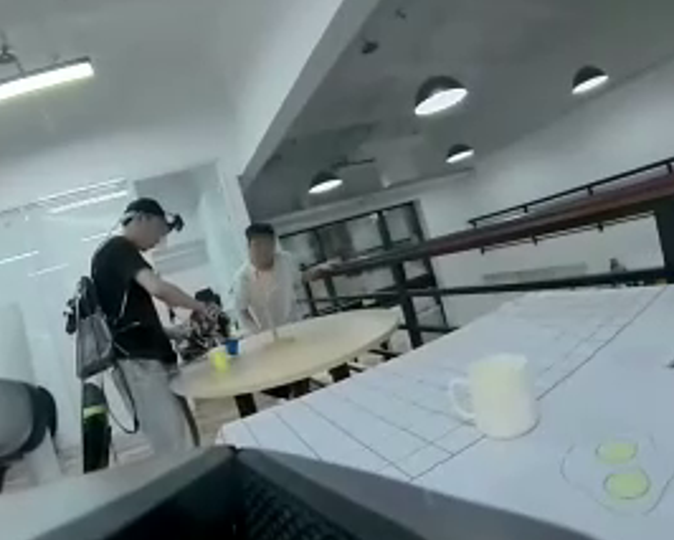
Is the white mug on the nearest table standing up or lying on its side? Standing upright
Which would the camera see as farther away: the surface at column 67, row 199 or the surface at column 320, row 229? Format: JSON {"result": "surface at column 320, row 229"}
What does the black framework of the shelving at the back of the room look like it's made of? Probably metal
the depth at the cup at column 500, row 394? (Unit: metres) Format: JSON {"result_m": 0.50}
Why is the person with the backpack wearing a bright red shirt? The person with the backpack is actually wearing a black shirt, not a red one.
